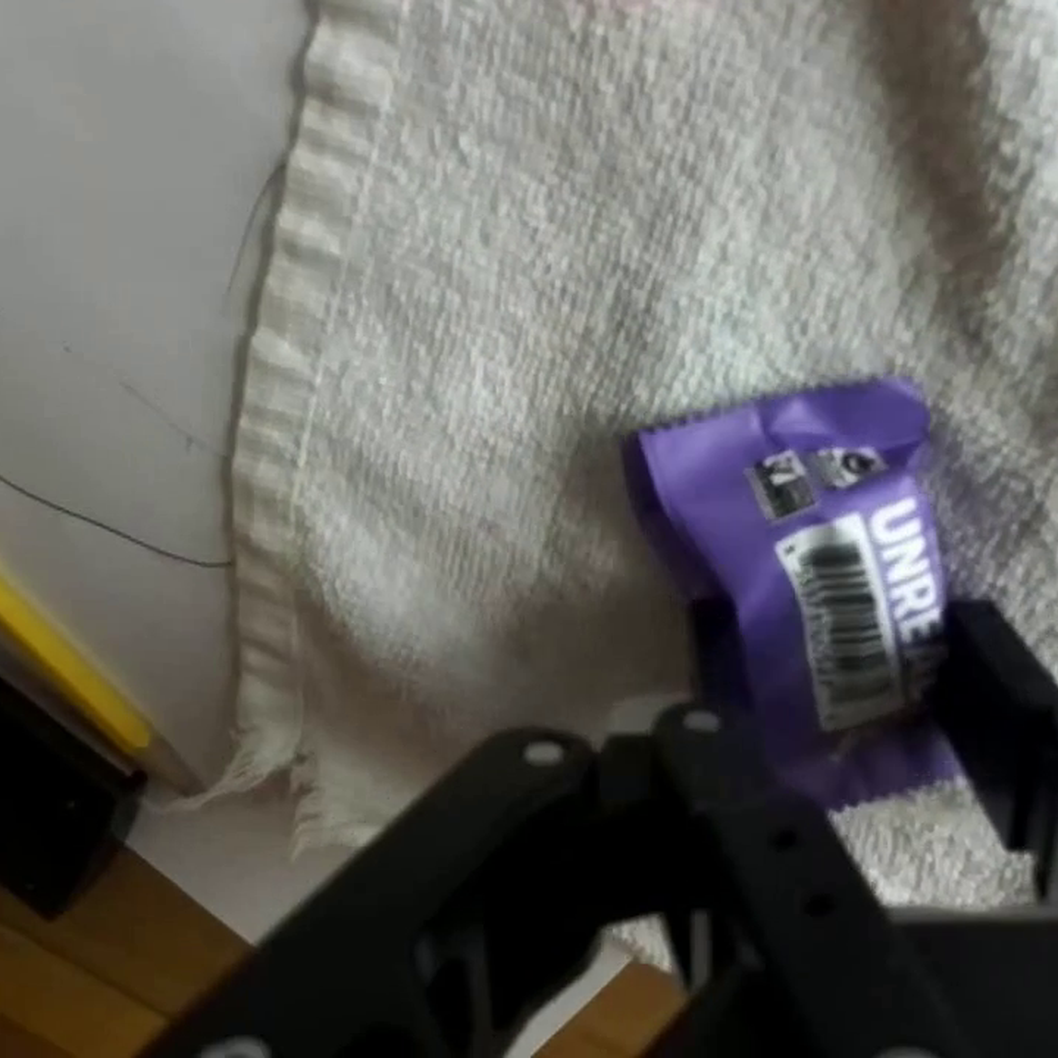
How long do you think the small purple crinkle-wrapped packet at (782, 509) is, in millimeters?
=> 61
